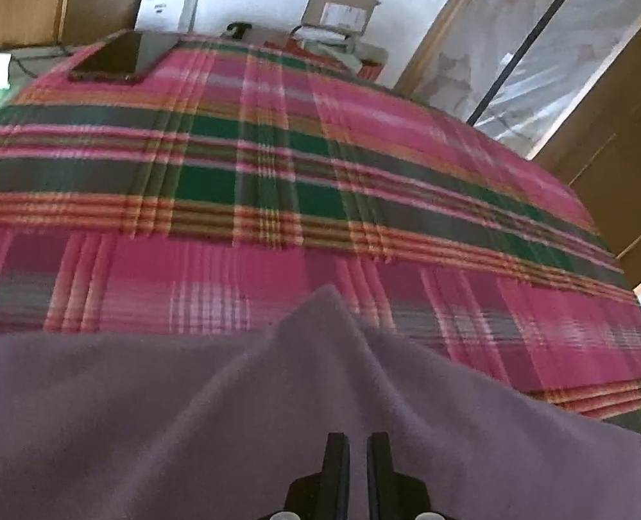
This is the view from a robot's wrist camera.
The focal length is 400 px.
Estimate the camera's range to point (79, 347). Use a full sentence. The distance between the lens and point (79, 347) is 5.4 inches.
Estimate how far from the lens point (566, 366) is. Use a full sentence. In this image, the depth of point (566, 366) is roughly 10.0 inches.
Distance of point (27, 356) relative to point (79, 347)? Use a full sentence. Going straight from point (79, 347) to point (27, 356) covers 1.0 inches.
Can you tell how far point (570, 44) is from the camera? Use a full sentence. Point (570, 44) sits 53.8 inches from the camera.
